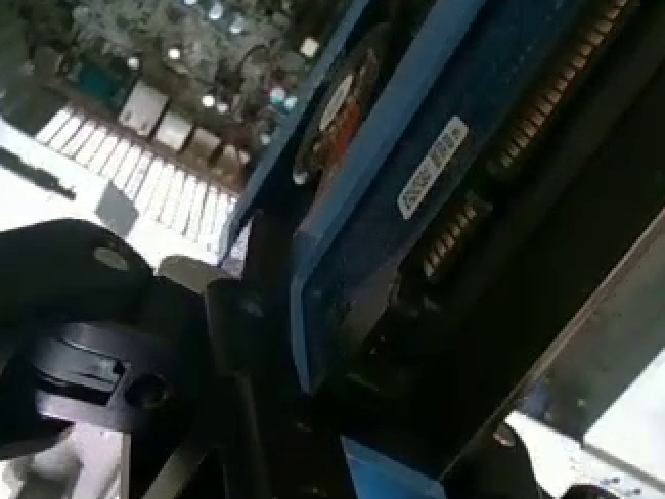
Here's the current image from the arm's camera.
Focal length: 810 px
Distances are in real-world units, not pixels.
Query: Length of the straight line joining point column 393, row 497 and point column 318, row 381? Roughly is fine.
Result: 2 cm
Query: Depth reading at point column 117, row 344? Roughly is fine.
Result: 10 cm
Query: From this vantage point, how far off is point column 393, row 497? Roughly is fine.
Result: 10 cm
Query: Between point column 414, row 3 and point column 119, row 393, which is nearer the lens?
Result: point column 119, row 393
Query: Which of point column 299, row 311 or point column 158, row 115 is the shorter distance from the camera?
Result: point column 299, row 311
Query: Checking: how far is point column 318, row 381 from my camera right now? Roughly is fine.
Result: 11 cm
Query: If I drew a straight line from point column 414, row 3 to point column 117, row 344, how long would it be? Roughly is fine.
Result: 9 cm
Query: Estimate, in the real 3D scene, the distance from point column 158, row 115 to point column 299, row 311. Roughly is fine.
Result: 32 cm
